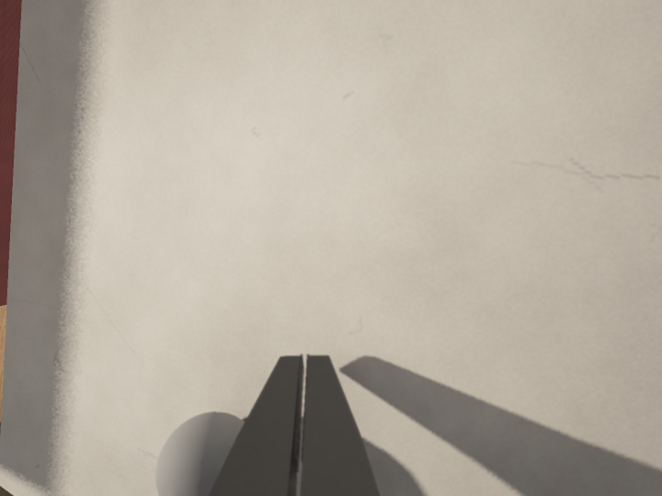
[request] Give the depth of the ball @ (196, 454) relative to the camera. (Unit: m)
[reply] Estimated at 0.113 meters.
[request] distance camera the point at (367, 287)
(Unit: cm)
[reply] 11.5 centimeters.
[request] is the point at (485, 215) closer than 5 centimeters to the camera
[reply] No.
